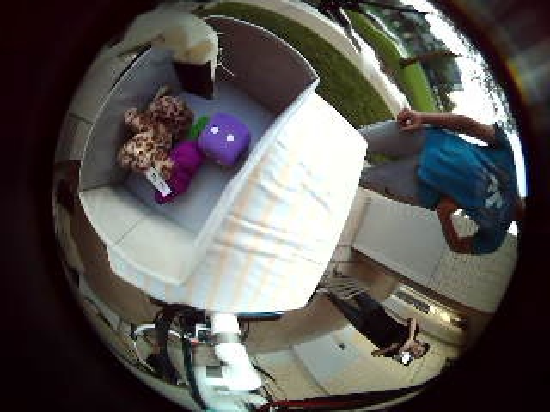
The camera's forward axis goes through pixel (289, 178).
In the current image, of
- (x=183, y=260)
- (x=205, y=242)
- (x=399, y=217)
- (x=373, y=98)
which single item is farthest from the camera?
(x=373, y=98)

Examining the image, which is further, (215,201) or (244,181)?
(215,201)

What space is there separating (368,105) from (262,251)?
89.51 inches

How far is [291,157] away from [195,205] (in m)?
0.242

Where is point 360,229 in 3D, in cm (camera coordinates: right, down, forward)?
(107.0, 58.9, 169.0)

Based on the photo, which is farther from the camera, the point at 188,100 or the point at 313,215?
the point at 313,215

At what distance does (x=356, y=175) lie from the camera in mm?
433

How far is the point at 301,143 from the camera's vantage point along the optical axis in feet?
1.059

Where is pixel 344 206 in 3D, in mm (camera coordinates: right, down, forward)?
(199, 62, 421)

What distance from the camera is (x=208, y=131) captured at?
6.53 inches

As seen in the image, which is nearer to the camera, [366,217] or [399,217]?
[399,217]

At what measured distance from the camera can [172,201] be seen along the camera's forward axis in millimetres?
202

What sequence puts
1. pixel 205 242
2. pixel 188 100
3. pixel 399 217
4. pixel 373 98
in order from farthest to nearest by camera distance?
pixel 373 98
pixel 399 217
pixel 188 100
pixel 205 242

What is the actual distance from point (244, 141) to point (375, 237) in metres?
1.908

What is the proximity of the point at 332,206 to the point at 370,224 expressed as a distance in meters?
1.619

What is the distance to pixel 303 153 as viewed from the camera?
0.328m

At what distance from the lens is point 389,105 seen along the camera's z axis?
5.995 ft

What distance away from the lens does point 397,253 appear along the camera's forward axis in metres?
1.109

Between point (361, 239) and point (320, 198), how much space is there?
1.712 m

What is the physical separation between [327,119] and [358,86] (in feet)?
6.189

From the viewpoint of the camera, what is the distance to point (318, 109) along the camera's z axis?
0.334m

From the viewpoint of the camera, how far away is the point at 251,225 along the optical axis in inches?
11.42

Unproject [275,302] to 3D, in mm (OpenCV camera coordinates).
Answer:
(-38, 391, 349)
